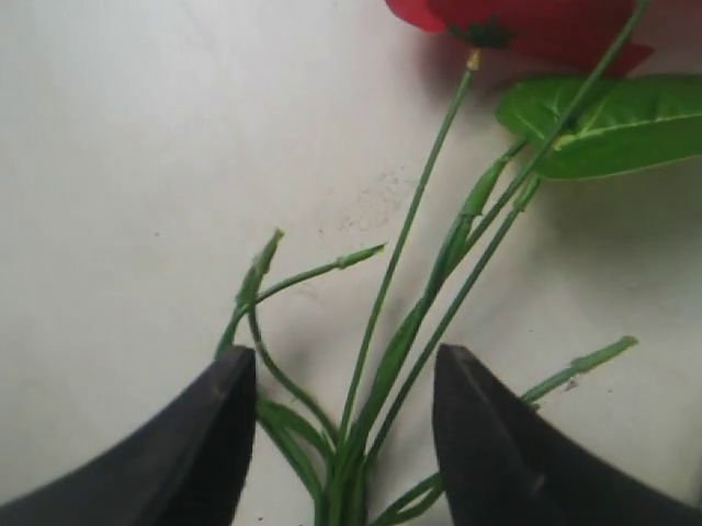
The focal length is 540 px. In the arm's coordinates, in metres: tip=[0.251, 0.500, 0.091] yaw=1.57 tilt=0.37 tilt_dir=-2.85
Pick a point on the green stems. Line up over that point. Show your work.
Green stems: at (400, 329)
Where the gripper would land: (370, 317)
Offset right in the image ~ 0.012 m
Offset up in the image ~ -0.004 m
Image right, in the arm's axes = (cos(yaw), sin(yaw)) = (cos(1.57), sin(1.57)) = (0.001, 1.000)
Image up, in the arm's axes = (-sin(yaw), cos(yaw)) = (-1.000, 0.001)
Move = offset right * image right + offset up * image up = 0.012 * (0.001, 1.000) + (-0.004) * (-1.000, 0.001) = (0.004, 0.012) m
Goal = tip + move = (0.251, 0.500) + (0.004, 0.012) = (0.255, 0.512) m
Distance to move = sqrt(0.004**2 + 0.012**2) = 0.013 m
Lined up before the move (within 0.02 m)? 0.013 < 0.02, so yes
